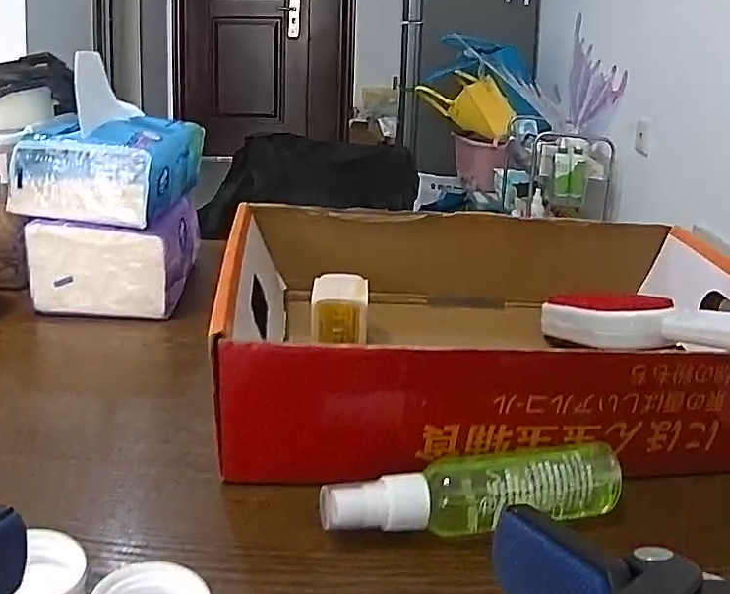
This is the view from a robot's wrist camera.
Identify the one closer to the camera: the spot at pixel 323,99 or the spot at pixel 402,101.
The spot at pixel 402,101

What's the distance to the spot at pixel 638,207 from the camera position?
190 centimetres

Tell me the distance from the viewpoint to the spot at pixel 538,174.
204 centimetres

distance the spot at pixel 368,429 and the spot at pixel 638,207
178 centimetres

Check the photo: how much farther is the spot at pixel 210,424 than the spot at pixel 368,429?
6 centimetres

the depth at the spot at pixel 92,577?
25 centimetres

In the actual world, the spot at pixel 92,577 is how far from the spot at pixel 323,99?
463 centimetres

